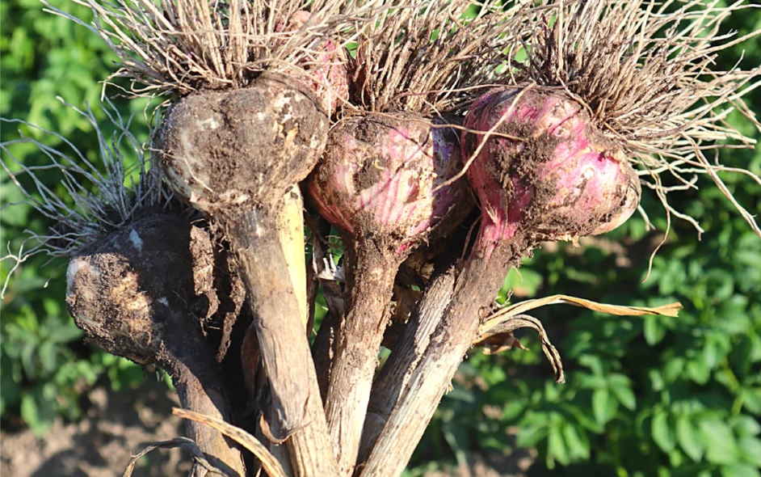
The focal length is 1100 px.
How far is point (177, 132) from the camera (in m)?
0.393
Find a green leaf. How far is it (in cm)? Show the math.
Location: (689, 437)
Edges: (680, 415), (698, 461)
Apparent size = √((698 - 680)² + (461 - 415)²) = 49 px
Real size ≈ 3.5 cm
Distance = focal length · real size / apparent size = 1100 · 3.5 / 49 = 78.6 cm
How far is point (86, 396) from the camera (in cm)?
106.7
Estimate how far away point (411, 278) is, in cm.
47.3
